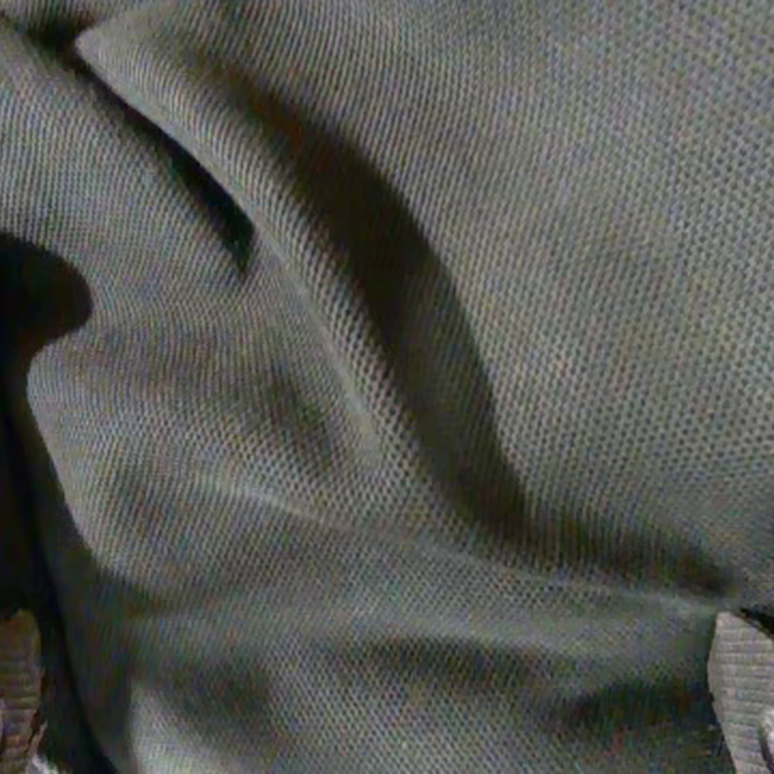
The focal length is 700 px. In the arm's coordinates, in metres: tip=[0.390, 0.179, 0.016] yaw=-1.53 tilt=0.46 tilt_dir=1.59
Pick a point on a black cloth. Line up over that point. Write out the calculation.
Black cloth: pixel (373, 345)
Going straight down, the gripper lands at: (405, 620)
Offset right in the picture ~ -0.007 m
Offset up in the picture ~ 0.039 m
Picture right, in the arm's axes = (cos(yaw), sin(yaw)) = (cos(-1.53), sin(-1.53)) = (0.041, -0.999)
Picture up, in the arm's axes = (-sin(yaw), cos(yaw)) = (0.999, 0.041)
Move = offset right * picture right + offset up * picture up = -0.007 * (0.041, -0.999) + 0.039 * (0.999, 0.041) = (0.039, 0.009) m
New position = tip + move = (0.390, 0.179) + (0.039, 0.009) = (0.429, 0.188) m
Distance to move = sqrt(0.039**2 + 0.009**2) = 0.040 m
Lined up before moving (within 0.02 m)? 0.040 >= 0.02, so no
